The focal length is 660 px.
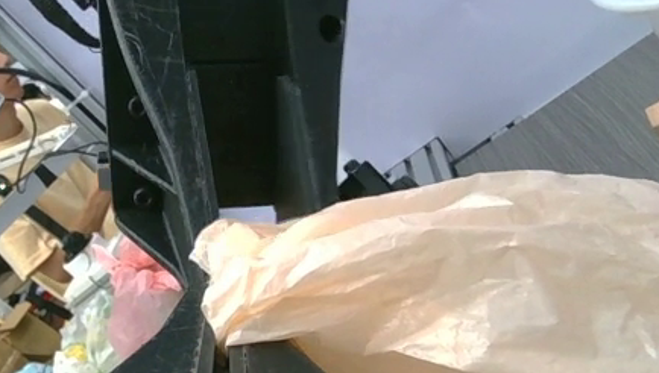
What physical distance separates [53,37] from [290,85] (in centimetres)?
67.3

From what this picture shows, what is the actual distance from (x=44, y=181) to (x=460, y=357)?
0.784 metres

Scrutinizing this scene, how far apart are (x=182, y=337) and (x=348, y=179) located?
1.276 feet

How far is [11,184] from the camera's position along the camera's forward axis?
79.2cm

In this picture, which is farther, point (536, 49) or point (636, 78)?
point (536, 49)

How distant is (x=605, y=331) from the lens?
0.347 feet

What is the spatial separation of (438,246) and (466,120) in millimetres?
731

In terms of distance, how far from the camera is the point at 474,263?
10.7cm

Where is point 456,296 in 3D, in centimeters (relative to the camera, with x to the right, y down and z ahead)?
(1.9, 1.7, 10.4)

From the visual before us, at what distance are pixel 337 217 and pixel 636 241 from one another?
0.165 feet

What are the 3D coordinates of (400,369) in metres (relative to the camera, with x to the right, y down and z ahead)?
(0.011, 0.028, 0.103)

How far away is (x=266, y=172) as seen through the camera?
0.211m

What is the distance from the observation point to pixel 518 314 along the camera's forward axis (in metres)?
0.103

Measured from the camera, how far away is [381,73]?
0.793m

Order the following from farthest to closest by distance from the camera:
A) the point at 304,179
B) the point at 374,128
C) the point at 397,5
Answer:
the point at 374,128 > the point at 397,5 > the point at 304,179

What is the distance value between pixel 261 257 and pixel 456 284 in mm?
31

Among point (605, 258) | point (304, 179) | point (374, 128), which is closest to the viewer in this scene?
point (605, 258)

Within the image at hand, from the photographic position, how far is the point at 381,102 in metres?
0.811

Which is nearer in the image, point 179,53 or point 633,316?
point 633,316

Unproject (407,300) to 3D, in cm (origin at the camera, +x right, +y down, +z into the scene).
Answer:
(1.2, 1.8, 10.4)

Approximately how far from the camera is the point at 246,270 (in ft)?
0.352

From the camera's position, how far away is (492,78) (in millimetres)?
796

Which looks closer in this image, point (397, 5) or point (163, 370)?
point (163, 370)
